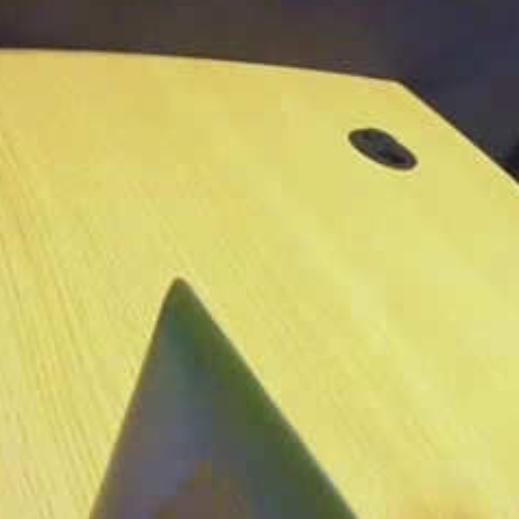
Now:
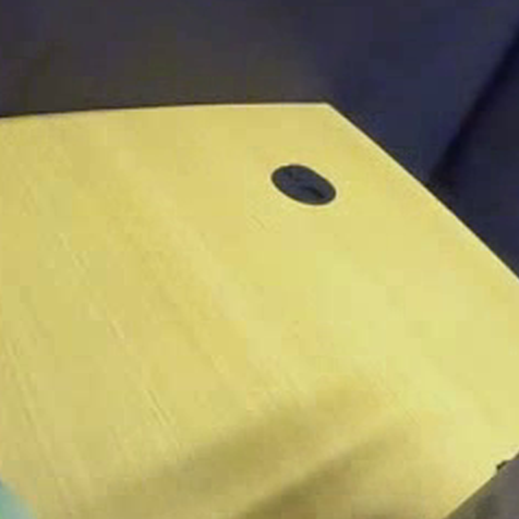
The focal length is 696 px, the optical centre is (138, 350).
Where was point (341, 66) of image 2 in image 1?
[416, 45]
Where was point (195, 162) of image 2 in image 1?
[268, 113]
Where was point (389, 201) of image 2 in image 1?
[470, 176]
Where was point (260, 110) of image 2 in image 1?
[331, 78]
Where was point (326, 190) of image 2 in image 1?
[405, 157]
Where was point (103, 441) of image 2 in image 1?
hidden
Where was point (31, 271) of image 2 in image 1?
[88, 197]
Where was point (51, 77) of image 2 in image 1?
[119, 9]
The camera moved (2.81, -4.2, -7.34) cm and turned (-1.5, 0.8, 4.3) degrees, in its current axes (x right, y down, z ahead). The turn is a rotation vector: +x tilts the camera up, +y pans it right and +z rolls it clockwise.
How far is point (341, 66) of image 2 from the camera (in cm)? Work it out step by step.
In image 1: (416, 45)
Lens distortion: too large to triangulate
Depth by eye ≈ 62.1 cm
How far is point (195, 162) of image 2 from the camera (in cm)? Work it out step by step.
In image 1: (268, 113)
Lens distortion: too large to triangulate
Depth by eye ≈ 55.6 cm
